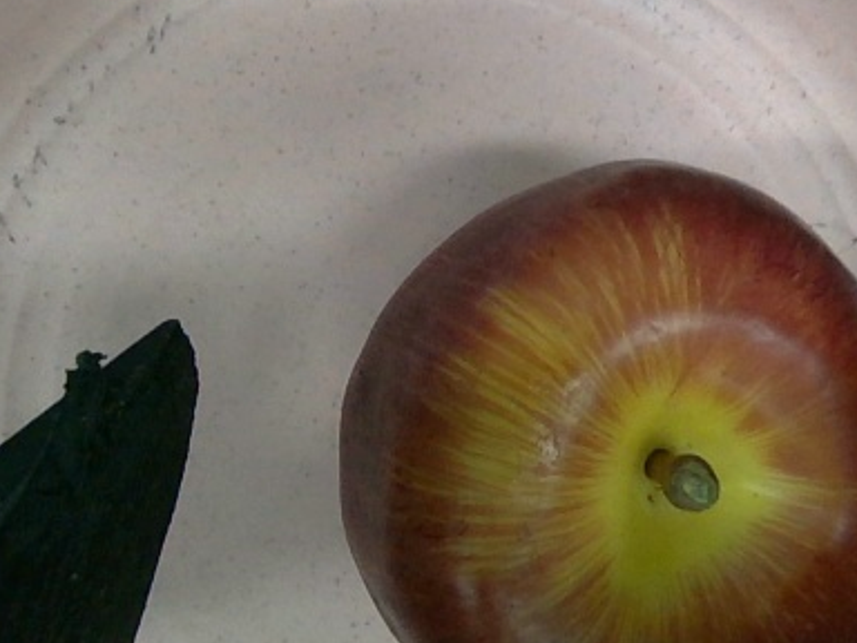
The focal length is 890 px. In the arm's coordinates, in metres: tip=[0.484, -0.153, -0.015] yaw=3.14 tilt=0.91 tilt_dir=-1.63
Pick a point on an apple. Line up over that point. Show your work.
Apple: at (637, 447)
Going straight down, the gripper lands at: (563, 353)
Error right in the image ≈ 0.008 m
Error up in the image ≈ -0.010 m
Image right, in the arm's axes = (cos(yaw), sin(yaw)) = (cos(3.14), sin(3.14)) = (-1.000, 0.002)
Image up, in the arm's axes = (-sin(yaw), cos(yaw)) = (-0.002, -1.000)
Move = error right * image right + error up * image up = 0.008 * (-1.000, 0.002) + (-0.010) * (-0.002, -1.000) = (-0.008, 0.010) m
Goal = tip + move = (0.484, -0.153) + (-0.008, 0.010) = (0.476, -0.143) m
Distance to move = sqrt((-0.008)^2 + 0.010^2) = 0.013 m
Lined up already (within 0.02 m)? 0.013 < 0.02, so yes
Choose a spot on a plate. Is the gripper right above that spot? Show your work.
Plate: at (313, 23)
Going straight down, the gripper lands at: (563, 353)
Error right in the image ≈ -0.038 m
Error up in the image ≈ 0.077 m
Image right, in the arm's axes = (cos(yaw), sin(yaw)) = (cos(3.14), sin(3.14)) = (-1.000, 0.002)
Image up, in the arm's axes = (-sin(yaw), cos(yaw)) = (-0.002, -1.000)
Move = error right * image right + error up * image up = -0.038 * (-1.000, 0.002) + 0.077 * (-0.002, -1.000) = (0.038, -0.077) m
Goal = tip + move = (0.484, -0.153) + (0.038, -0.077) = (0.522, -0.230) m
Distance to move = sqrt(0.038^2 + (-0.077)^2) = 0.086 m
Lined up (within 0.02 m)? 0.086 >= 0.02, so no
